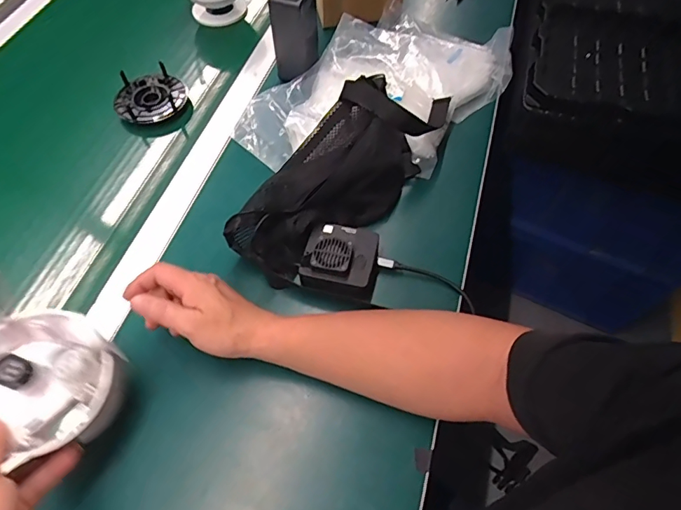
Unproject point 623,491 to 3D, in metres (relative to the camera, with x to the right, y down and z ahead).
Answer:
(0.147, 0.122, 0.242)

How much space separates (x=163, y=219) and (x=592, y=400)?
488mm

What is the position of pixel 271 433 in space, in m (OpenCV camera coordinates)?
(-0.065, 0.169, 0.443)

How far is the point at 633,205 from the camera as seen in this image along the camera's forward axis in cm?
91.1

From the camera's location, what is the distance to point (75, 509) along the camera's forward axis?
0.42 metres

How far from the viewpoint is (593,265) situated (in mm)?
1079

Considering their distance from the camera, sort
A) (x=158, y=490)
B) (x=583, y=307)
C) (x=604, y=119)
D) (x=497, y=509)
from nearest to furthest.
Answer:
(x=497, y=509) → (x=158, y=490) → (x=604, y=119) → (x=583, y=307)

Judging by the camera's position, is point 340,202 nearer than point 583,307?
Yes

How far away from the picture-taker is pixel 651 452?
0.24 m

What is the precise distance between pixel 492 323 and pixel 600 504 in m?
0.18

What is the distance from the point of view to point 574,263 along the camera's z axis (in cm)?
109.2

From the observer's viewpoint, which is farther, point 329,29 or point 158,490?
point 329,29

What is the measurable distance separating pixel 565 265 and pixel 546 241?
0.10m

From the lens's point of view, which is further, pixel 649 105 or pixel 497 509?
pixel 649 105

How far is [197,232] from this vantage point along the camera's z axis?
1.867 feet

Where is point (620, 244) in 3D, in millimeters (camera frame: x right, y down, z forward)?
(601, -22, 1003)

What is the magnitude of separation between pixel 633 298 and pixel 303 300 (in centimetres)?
96.6

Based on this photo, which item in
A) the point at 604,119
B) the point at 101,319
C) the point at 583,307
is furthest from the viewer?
the point at 583,307

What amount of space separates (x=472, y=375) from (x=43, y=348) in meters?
0.37

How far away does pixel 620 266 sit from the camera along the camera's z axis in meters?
1.05

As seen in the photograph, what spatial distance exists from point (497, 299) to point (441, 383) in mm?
960

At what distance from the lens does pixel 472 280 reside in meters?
1.27

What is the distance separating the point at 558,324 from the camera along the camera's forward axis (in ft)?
4.21
